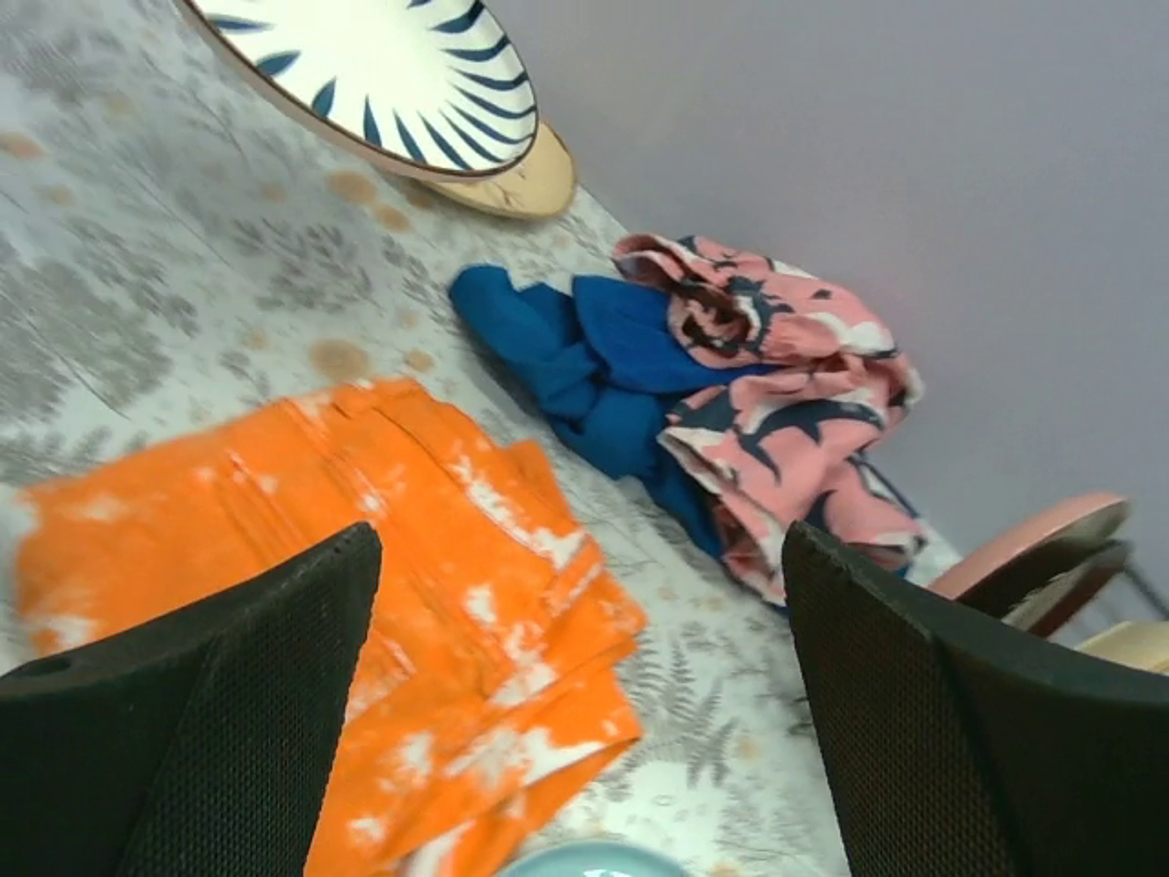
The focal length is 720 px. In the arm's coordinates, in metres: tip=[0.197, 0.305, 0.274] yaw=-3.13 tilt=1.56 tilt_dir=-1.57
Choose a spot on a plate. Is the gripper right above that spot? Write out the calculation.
Plate: at (411, 83)
Going straight down, the gripper lands at: (359, 791)
Offset right in the picture ≈ -0.064 m (measured in the arm's xy plane; from this camera angle, the point appears right of the landing spot)
Offset up in the picture ≈ 0.295 m
Picture right, in the arm's axes = (cos(yaw), sin(yaw)) = (cos(-3.13), sin(-3.13)) = (-1.000, -0.012)
Picture up, in the arm's axes = (-sin(yaw), cos(yaw)) = (0.012, -1.000)
Move = offset right × picture right + offset up × picture up = -0.064 × (-1.000, -0.012) + 0.295 × (0.012, -1.000) = (0.068, -0.294) m
New position = tip + move = (0.197, 0.305) + (0.068, -0.294) = (0.265, 0.011) m
Distance to move = √(0.068² + (-0.294)²) = 0.302 m
Lined up (within 0.02 m)? 0.302 ≥ 0.02, so no
